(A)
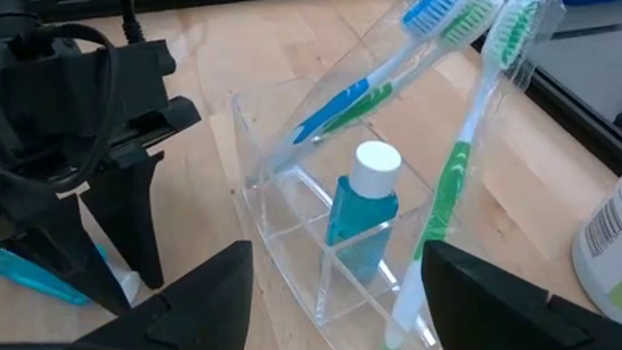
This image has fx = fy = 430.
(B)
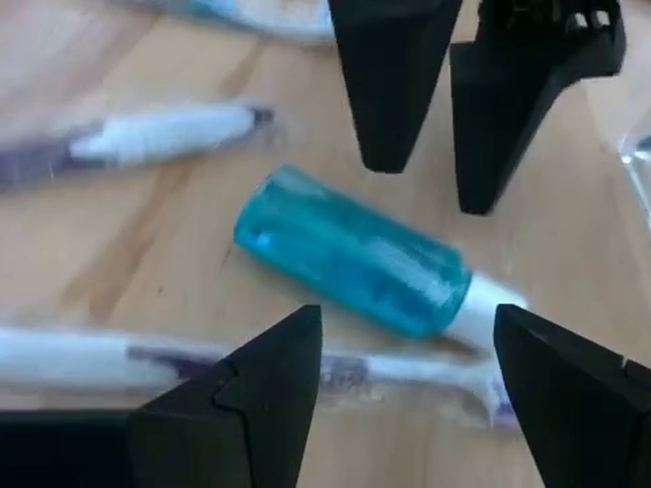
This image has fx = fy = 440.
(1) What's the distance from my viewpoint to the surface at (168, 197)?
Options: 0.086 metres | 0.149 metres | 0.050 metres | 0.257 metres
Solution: 0.149 metres
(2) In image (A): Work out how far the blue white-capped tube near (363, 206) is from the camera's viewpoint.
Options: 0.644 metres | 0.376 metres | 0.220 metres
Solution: 0.220 metres
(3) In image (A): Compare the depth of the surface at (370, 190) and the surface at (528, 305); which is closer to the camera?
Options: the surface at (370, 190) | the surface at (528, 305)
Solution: the surface at (528, 305)
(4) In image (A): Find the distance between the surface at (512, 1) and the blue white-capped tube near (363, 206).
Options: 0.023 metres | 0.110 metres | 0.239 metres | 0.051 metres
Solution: 0.110 metres
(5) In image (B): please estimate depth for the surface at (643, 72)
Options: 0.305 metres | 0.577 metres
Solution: 0.305 metres
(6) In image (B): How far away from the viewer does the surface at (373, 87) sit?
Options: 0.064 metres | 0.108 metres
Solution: 0.108 metres
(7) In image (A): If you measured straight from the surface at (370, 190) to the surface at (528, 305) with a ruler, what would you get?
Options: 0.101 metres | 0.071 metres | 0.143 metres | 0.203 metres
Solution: 0.143 metres
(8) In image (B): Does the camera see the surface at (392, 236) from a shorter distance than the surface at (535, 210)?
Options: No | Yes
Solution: Yes
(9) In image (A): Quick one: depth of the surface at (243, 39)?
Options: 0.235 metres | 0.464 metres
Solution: 0.464 metres
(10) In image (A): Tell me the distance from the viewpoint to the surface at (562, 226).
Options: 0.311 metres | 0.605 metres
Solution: 0.311 metres
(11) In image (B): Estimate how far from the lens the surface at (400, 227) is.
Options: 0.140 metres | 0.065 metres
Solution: 0.140 metres
